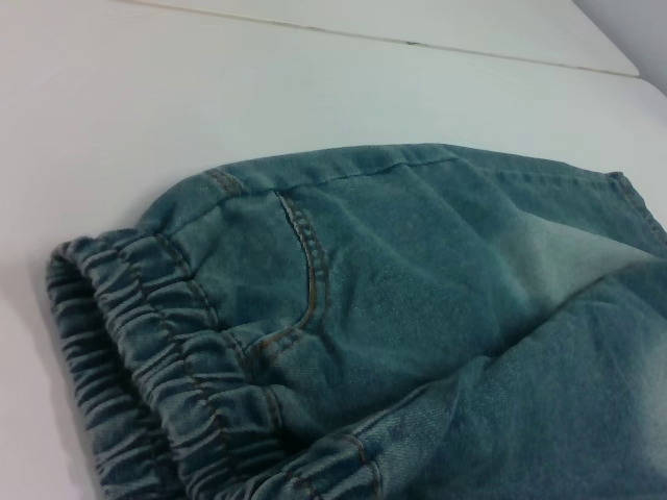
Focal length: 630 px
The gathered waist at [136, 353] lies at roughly 0.216 m from the camera.
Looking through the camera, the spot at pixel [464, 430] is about 0.262 m away.
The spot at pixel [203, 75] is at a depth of 0.359 m.
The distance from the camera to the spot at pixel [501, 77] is 0.584 m.
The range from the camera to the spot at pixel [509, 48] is 0.645 m.
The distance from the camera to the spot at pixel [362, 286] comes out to 0.304 m.
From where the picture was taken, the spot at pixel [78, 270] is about 0.232 m away.
